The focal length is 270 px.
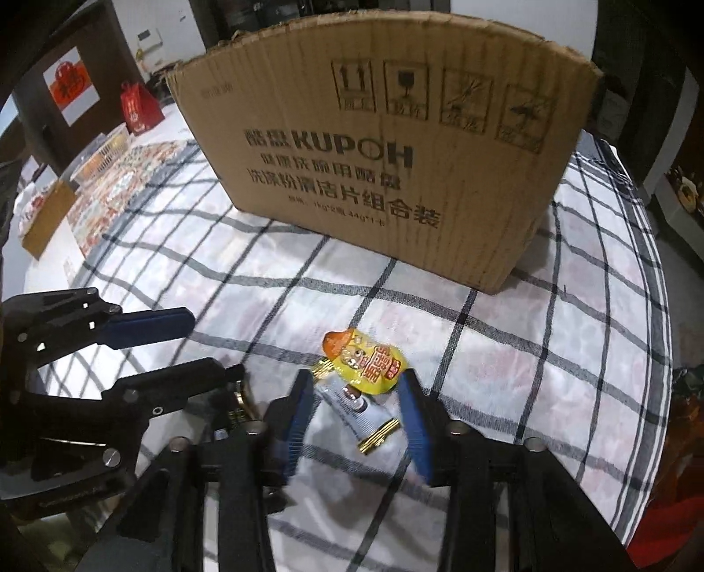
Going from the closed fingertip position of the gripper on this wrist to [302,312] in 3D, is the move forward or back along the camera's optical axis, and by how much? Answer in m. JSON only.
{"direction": "forward", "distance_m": 0.048}

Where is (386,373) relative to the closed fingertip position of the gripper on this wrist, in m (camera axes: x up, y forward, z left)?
(-0.001, 0.010, -0.015)

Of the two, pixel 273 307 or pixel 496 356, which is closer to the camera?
pixel 496 356

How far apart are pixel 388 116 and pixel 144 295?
258mm

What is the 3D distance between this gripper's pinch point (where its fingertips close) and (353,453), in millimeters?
47

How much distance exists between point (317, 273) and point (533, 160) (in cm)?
15.2

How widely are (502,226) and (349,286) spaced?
105 mm

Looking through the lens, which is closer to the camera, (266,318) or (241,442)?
(241,442)

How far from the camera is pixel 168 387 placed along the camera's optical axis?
8.8cm

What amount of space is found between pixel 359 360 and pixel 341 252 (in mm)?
88

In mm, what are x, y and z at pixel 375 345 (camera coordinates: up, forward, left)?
(-23, 147, -11)

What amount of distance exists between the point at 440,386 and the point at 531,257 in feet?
0.403

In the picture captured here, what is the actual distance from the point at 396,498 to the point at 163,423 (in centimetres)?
16.9

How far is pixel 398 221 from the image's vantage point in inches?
5.76

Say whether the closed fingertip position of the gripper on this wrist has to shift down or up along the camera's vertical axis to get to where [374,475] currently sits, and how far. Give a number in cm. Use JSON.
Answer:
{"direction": "down", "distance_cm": 5.8}

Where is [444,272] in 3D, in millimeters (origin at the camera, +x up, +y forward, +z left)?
(20, 169, -57)

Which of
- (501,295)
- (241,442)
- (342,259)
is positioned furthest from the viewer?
(342,259)

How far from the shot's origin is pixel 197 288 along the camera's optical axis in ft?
0.651

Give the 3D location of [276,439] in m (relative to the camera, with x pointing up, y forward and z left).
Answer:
(-0.044, 0.077, 0.026)

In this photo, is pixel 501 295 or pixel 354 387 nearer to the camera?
pixel 354 387

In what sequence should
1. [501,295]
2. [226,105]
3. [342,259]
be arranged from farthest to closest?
[342,259], [501,295], [226,105]

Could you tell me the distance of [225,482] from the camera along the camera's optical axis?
0.054 m

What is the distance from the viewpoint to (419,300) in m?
0.171

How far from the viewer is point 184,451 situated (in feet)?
0.205

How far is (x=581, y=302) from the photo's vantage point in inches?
6.03

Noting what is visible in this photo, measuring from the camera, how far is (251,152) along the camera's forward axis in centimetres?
14.5

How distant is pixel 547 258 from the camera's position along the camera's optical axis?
0.174 m
